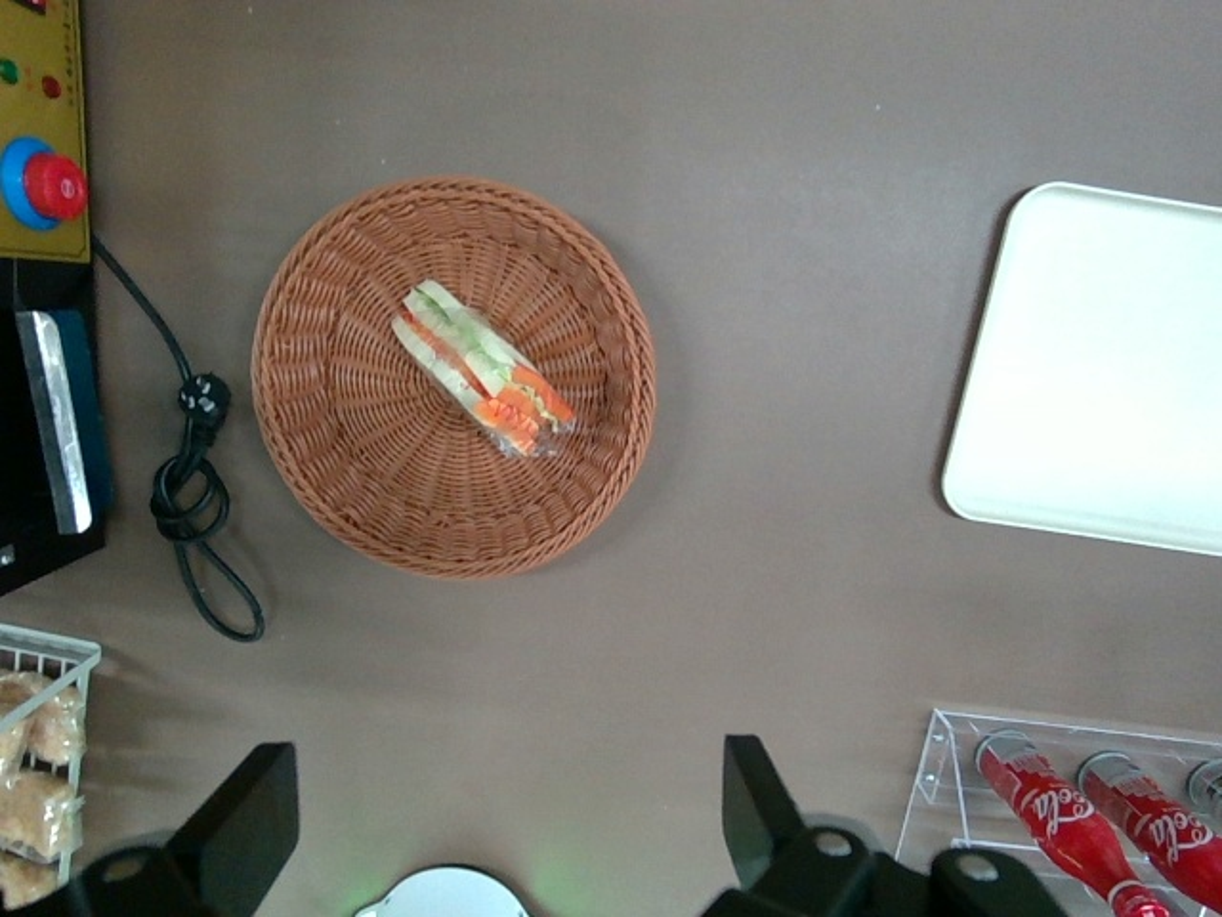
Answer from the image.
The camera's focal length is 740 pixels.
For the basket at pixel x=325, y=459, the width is 29.0 centimetres.
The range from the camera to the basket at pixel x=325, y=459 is 56.5 centimetres.
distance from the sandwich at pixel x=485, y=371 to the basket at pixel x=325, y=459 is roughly 15.3 centimetres
